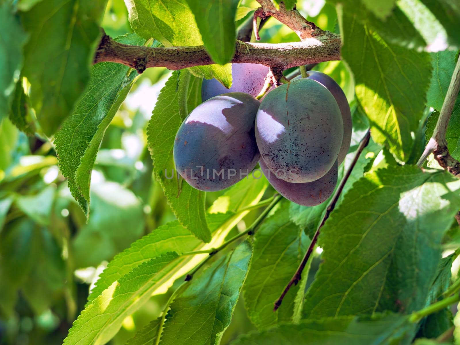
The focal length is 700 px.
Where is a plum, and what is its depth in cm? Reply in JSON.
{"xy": [299, 131], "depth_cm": 29.9}
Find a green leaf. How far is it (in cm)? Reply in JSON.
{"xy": [91, 123], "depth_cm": 33.6}
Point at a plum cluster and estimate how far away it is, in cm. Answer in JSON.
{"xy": [268, 134], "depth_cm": 30.4}
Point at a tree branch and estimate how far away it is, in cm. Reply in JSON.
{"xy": [202, 57], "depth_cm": 28.4}
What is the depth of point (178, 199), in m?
0.364
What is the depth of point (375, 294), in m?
0.273
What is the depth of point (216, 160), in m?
0.317
